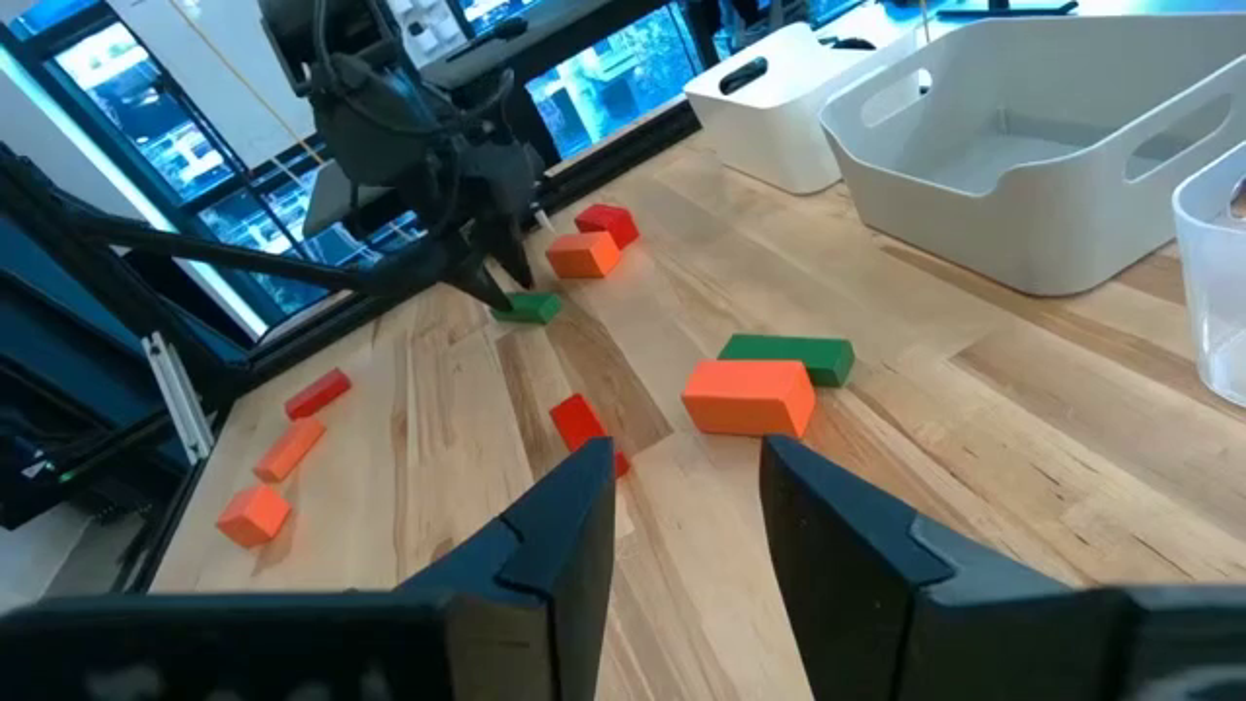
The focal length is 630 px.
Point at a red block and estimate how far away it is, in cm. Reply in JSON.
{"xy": [331, 386], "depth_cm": 61.3}
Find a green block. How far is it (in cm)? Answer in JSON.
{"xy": [824, 353], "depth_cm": 34.0}
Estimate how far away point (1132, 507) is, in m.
0.229
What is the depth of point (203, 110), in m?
3.107
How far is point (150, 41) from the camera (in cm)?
292.6
